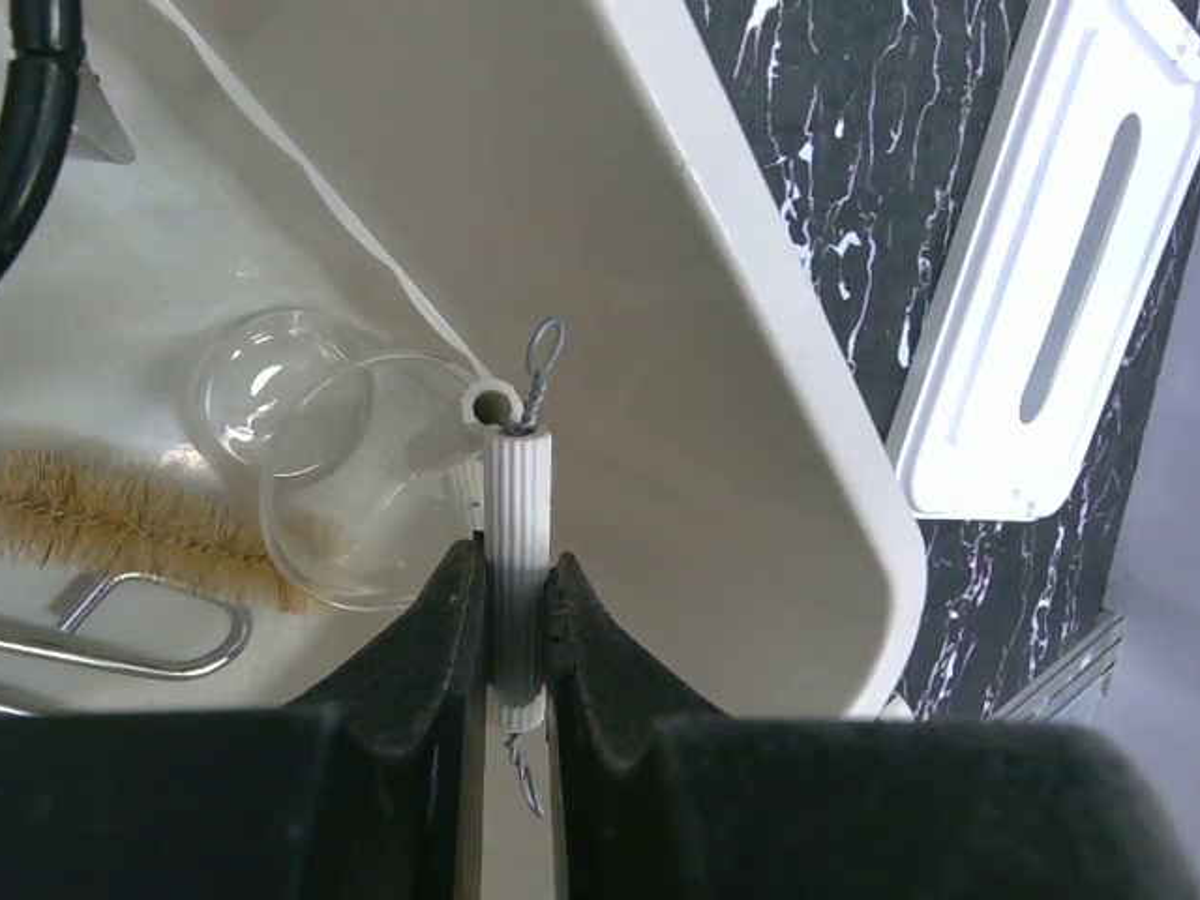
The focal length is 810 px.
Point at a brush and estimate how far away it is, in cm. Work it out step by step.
Pixel: (94, 514)
Edges: (20, 559), (41, 450)
Span in pixels = √((41 - 20)² + (559 - 450)²) = 111 px
Real span ≈ 2.8 cm
Depth = focal length × real span / span in pixels = 810 × 2.8 / 111 = 20.4 cm
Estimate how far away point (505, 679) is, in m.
0.12
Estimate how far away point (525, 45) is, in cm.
9.2
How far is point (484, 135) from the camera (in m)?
0.11
